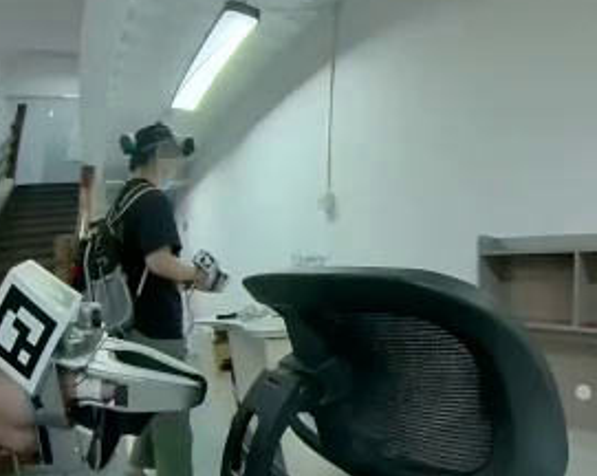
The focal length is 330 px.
- In terms of distance to the camera, which is greater: pixel (333,192) or pixel (576,305)?
- pixel (333,192)
- In terms of distance to the camera, which is greater: pixel (316,91) or pixel (549,316)?
- pixel (316,91)
- In terms of distance to the camera, which is greater: pixel (476,203) or pixel (285,161)?
- pixel (285,161)
- So how far away from us is pixel (439,254) in this picture? Give it in m. No need to be exact.
- ~1.3 m
